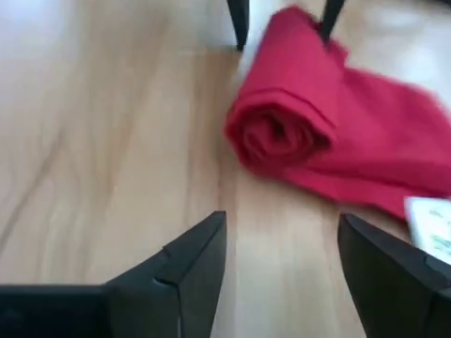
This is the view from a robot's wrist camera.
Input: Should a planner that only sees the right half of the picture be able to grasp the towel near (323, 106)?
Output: yes
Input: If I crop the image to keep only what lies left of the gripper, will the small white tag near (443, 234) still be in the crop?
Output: no
